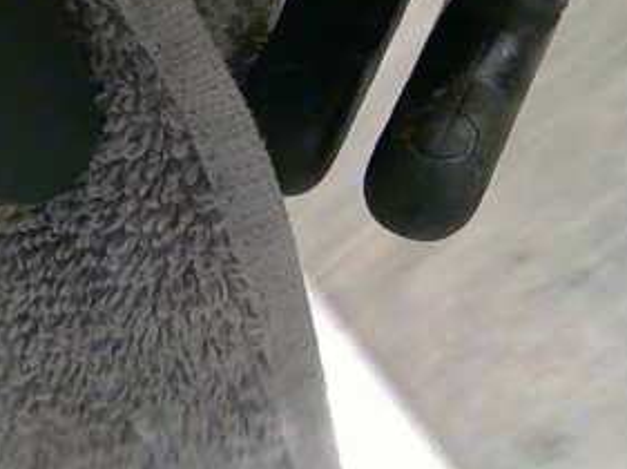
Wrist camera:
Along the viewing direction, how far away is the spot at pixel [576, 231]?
about 0.675 m
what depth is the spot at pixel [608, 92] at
about 0.667 m
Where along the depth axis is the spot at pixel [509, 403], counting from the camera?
about 0.690 m
